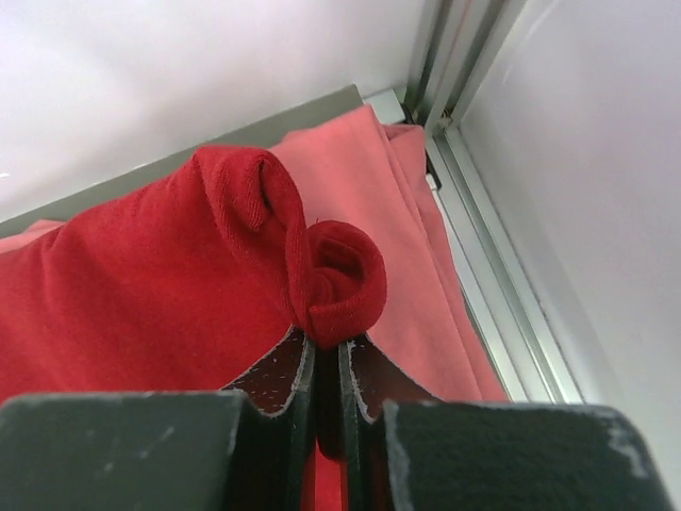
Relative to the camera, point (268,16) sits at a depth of 16.7 cm.
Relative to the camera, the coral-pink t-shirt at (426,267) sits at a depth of 19.5 cm.
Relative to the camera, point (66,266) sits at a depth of 18.0 cm.
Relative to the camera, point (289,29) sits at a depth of 17.8 cm.
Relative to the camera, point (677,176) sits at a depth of 13.4 cm.
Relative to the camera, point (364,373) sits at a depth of 8.8 cm.
